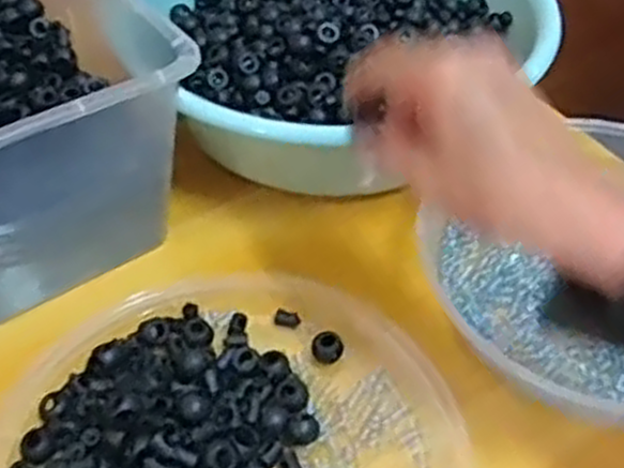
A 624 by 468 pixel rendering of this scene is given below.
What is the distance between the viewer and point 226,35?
587 mm

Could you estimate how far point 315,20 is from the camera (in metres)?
0.554

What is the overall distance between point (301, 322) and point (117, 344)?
0.103m

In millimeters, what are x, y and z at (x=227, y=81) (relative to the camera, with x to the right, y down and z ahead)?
(-56, -102, 563)

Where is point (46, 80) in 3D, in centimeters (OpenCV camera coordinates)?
(-18.0, -10.5, 57.8)

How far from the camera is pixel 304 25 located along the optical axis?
557 millimetres

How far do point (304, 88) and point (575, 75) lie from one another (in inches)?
28.12

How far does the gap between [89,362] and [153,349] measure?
0.112 feet

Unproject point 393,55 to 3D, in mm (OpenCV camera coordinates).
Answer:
(36, -78, 364)

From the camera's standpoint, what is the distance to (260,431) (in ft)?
1.453

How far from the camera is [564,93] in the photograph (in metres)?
1.156

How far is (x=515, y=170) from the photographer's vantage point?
0.329 meters

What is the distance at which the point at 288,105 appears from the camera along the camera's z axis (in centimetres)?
53.8

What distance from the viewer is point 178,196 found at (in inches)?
22.87

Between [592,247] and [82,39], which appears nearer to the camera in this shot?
[592,247]

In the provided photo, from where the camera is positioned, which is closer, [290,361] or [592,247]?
[592,247]

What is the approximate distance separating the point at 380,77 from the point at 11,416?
0.839ft

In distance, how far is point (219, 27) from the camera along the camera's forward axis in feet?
1.956

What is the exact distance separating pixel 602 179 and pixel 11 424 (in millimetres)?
313

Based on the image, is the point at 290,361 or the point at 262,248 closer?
the point at 290,361

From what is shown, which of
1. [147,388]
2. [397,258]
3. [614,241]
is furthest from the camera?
[397,258]

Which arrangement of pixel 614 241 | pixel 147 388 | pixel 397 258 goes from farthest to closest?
pixel 397 258 → pixel 147 388 → pixel 614 241

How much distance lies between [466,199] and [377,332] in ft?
0.535
